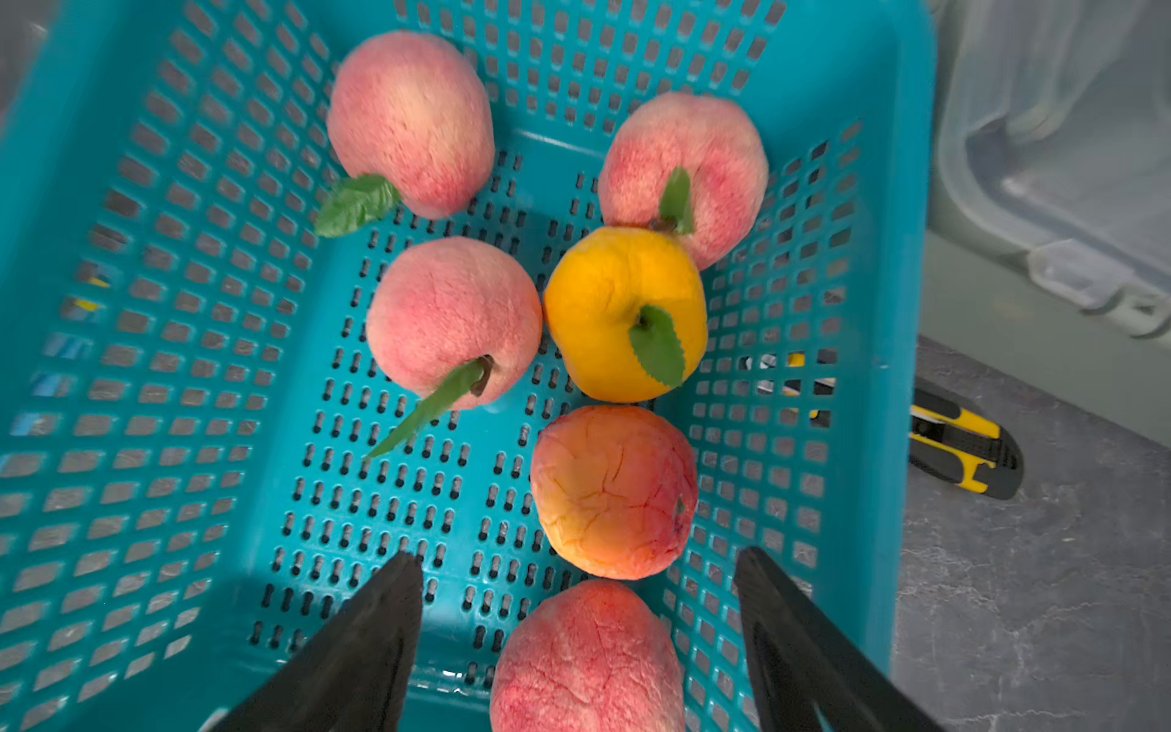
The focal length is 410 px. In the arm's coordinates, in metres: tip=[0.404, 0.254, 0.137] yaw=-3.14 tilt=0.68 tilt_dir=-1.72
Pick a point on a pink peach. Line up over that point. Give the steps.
Pink peach: at (585, 660)
Spot straight below the gripper: (559, 531)
Error right in the picture ≈ 0.010 m
Error up in the picture ≈ -0.040 m
Picture right, in the arm's axes = (cos(yaw), sin(yaw)) = (cos(-3.14), sin(-3.14)) = (-1.000, -0.002)
Picture up, in the arm's axes = (-sin(yaw), cos(yaw)) = (0.002, -1.000)
Move = error right × picture right + error up × picture up = 0.010 × (-1.000, -0.002) + (-0.040) × (0.002, -1.000) = (-0.010, 0.040) m
New position = tip + move = (0.404, 0.254) + (-0.010, 0.040) = (0.394, 0.294) m
Distance to move = √((-0.010)² + 0.040²) = 0.041 m
Lined up to begin with (within 0.02 m)? 0.041 ≥ 0.02, so no
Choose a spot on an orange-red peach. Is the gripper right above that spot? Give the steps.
Orange-red peach: at (613, 491)
Spot straight below the gripper: (559, 531)
Error right in the picture ≈ 0.019 m
Error up in the picture ≈ 0.015 m
Picture right, in the arm's axes = (cos(yaw), sin(yaw)) = (cos(-3.14), sin(-3.14)) = (-1.000, -0.002)
Picture up, in the arm's axes = (-sin(yaw), cos(yaw)) = (0.002, -1.000)
Move = error right × picture right + error up × picture up = 0.019 × (-1.000, -0.002) + 0.015 × (0.002, -1.000) = (-0.019, -0.015) m
New position = tip + move = (0.404, 0.254) + (-0.019, -0.015) = (0.385, 0.239) m
Distance to move = √((-0.019)² + (-0.015)²) = 0.024 m
Lined up (within 0.02 m)? 0.024 ≥ 0.02, so no
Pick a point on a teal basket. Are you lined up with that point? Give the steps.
Teal basket: at (157, 316)
Spot straight below the gripper: (559, 531)
Error right in the picture ≈ -0.141 m
Error up in the picture ≈ 0.069 m
Picture right, in the arm's axes = (cos(yaw), sin(yaw)) = (cos(-3.14), sin(-3.14)) = (-1.000, -0.002)
Picture up, in the arm's axes = (-sin(yaw), cos(yaw)) = (0.002, -1.000)
Move = error right × picture right + error up × picture up = -0.141 × (-1.000, -0.002) + 0.069 × (0.002, -1.000) = (0.141, -0.069) m
New position = tip + move = (0.404, 0.254) + (0.141, -0.069) = (0.545, 0.185) m
Distance to move = √(0.141² + (-0.069)²) = 0.157 m
Lined up (within 0.02 m)? 0.157 ≥ 0.02, so no
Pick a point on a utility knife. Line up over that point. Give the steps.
Utility knife: at (963, 444)
Spot straight below the gripper: (559, 531)
Error right in the picture ≈ 0.227 m
Error up in the picture ≈ 0.033 m
Picture right, in the arm's axes = (cos(yaw), sin(yaw)) = (cos(-3.14), sin(-3.14)) = (-1.000, -0.002)
Picture up, in the arm's axes = (-sin(yaw), cos(yaw)) = (0.002, -1.000)
Move = error right × picture right + error up × picture up = 0.227 × (-1.000, -0.002) + 0.033 × (0.002, -1.000) = (-0.227, -0.033) m
New position = tip + move = (0.404, 0.254) + (-0.227, -0.033) = (0.177, 0.221) m
Distance to move = √((-0.227)² + (-0.033)²) = 0.229 m
Lined up to begin with (within 0.02 m)? 0.229 ≥ 0.02, so no
